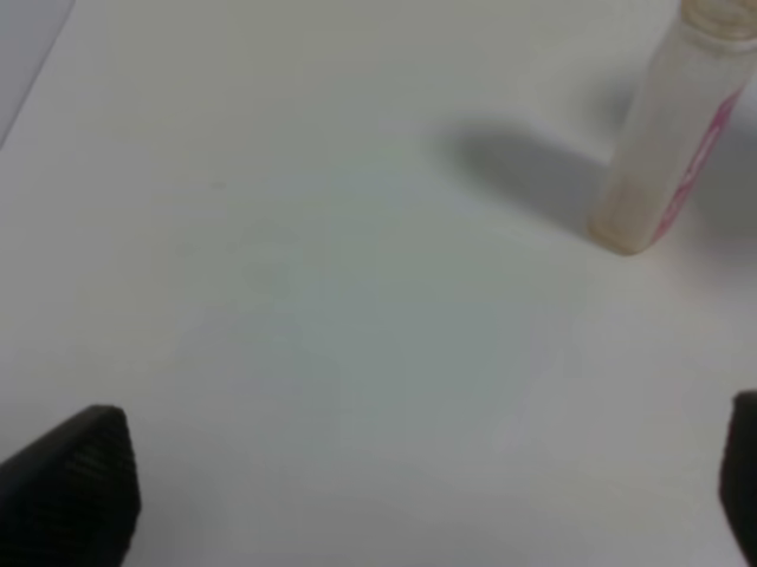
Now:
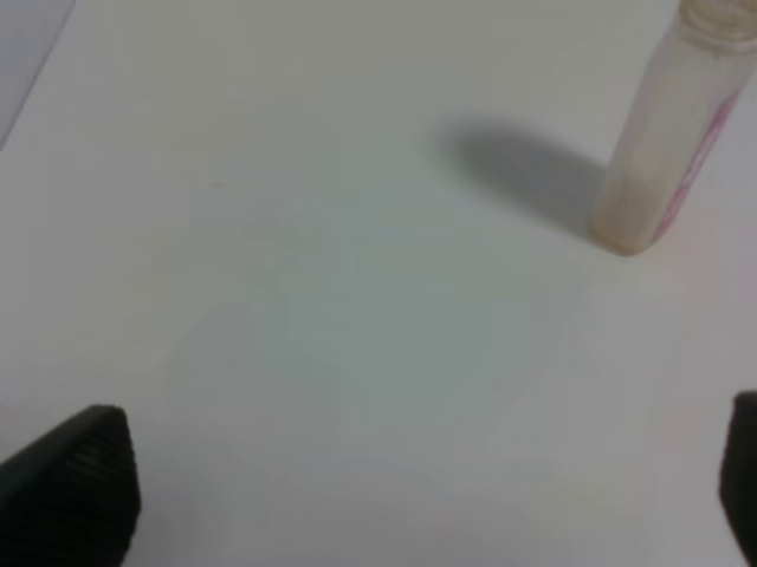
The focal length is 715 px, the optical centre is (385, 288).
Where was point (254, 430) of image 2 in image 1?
[254, 430]
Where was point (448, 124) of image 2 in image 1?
[448, 124]
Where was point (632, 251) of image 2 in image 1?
[632, 250]
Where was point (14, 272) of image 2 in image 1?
[13, 271]
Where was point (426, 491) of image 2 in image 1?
[426, 492]
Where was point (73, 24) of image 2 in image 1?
[73, 23]
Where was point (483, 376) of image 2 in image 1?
[483, 376]
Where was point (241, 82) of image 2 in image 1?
[241, 81]
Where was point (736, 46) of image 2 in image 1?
[737, 46]
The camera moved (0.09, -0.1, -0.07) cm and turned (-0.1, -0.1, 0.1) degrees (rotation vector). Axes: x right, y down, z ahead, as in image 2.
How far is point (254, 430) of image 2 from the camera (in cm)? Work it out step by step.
Match in image 1: (254, 430)
Lens distortion: small
Corrected for the turn = (254, 430) rotated by (0.1, 0.1, -0.1) degrees = (256, 429)
Disparity in x = 256 - 254 = 2 px, too small to triangulate
Depth by eye: about 32.5 cm
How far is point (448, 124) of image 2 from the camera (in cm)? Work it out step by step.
Match in image 1: (448, 124)
Lens distortion: small
Corrected for the turn = (448, 124) rotated by (0.1, 0.1, -0.1) degrees = (449, 123)
Disparity in x = 449 - 448 = 1 px, too small to triangulate
Depth by eye: about 45.8 cm
